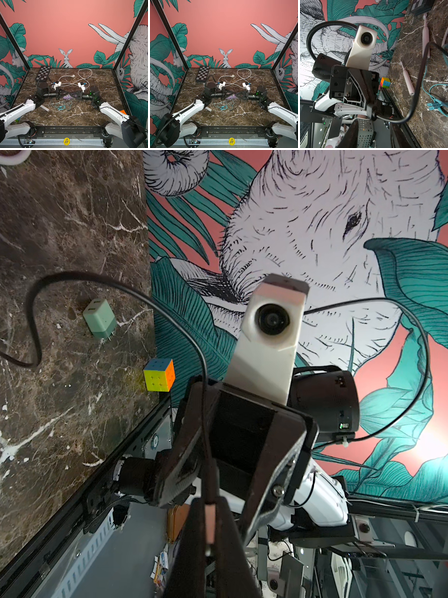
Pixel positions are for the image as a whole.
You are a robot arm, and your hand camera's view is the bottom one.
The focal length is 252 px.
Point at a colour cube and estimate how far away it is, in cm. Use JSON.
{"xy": [159, 374], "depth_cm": 58.6}
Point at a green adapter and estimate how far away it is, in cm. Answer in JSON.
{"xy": [100, 318], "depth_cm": 38.5}
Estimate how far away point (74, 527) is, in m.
0.376
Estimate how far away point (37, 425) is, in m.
0.307
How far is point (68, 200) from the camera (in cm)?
34.6
